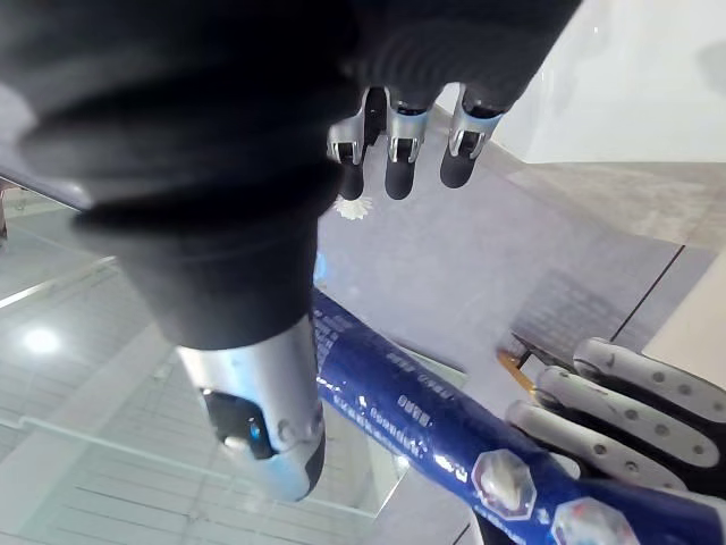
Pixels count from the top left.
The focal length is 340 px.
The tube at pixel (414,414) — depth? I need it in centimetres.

10.8 cm

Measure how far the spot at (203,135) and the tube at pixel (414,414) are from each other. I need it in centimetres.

9.6 cm

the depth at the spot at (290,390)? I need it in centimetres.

7.1 cm

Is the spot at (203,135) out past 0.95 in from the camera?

Yep

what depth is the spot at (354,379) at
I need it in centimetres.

11.3 cm

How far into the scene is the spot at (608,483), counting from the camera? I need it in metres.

0.092 m

